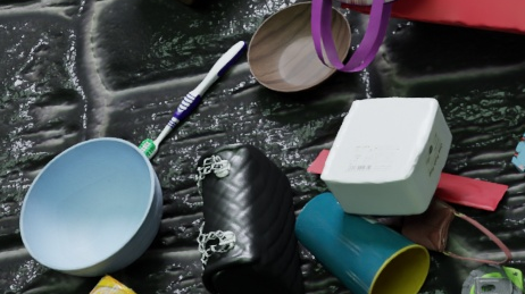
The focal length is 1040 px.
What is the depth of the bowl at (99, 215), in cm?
108.6
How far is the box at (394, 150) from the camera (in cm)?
99.0
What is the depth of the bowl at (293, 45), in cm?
115.1
